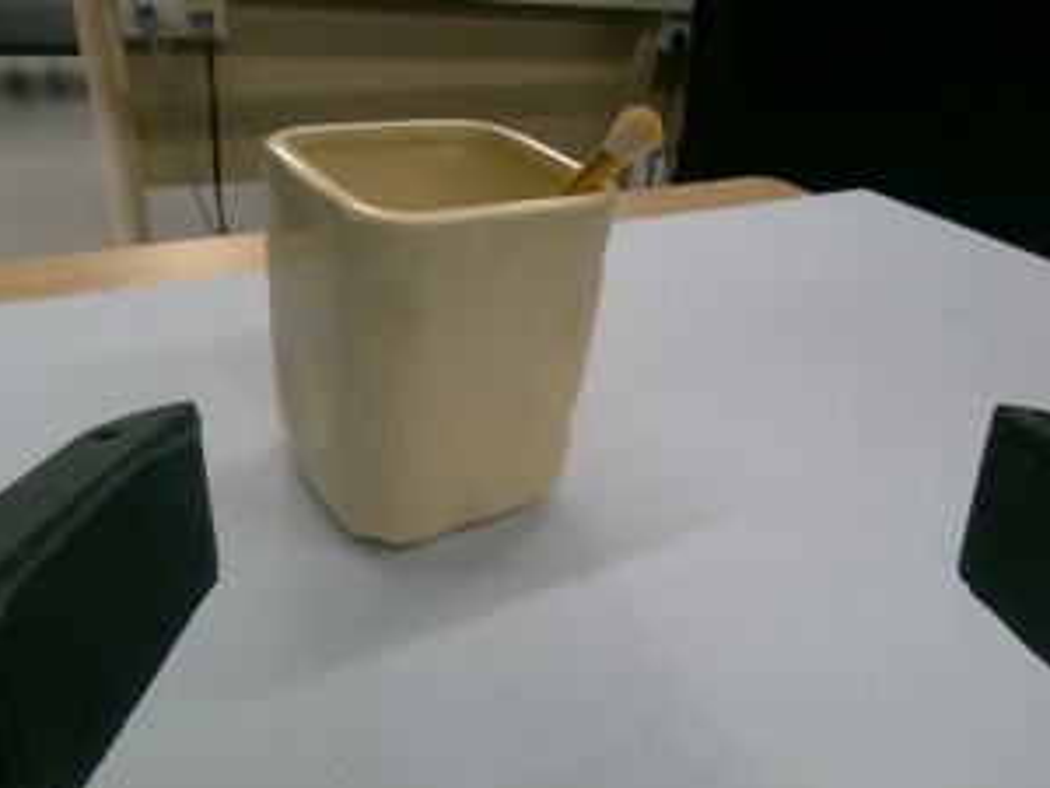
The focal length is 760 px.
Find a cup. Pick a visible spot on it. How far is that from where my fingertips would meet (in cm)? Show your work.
Where the fingertips would meet: pixel (575, 433), depth ≈ 11.2 cm
Cup: pixel (432, 330), depth ≈ 19.3 cm
Ahead = object depth − fingertip depth = 19.3 − 11.2 = 8.1 cm
Right of the fingertips ≈ -2.9 cm
Down from the fingertips ≈ -2.5 cm
Total distance = √(ahead² + right² + down²) = √(8.1² + (-2.9)² + (-2.5)²) = 9.0 cm
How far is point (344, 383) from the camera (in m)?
0.21
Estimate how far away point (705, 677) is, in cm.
21.5
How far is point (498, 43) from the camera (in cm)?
165.5
